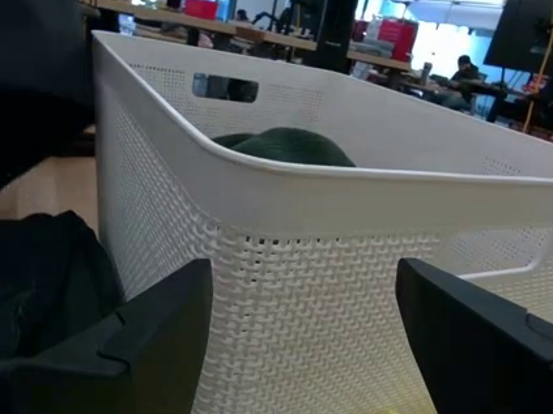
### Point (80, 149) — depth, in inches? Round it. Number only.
27

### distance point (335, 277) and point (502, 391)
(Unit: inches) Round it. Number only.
4

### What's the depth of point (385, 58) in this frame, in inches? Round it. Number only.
95

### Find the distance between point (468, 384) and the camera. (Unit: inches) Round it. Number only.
3

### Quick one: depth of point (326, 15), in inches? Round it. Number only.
63

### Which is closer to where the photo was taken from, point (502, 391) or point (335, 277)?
point (502, 391)

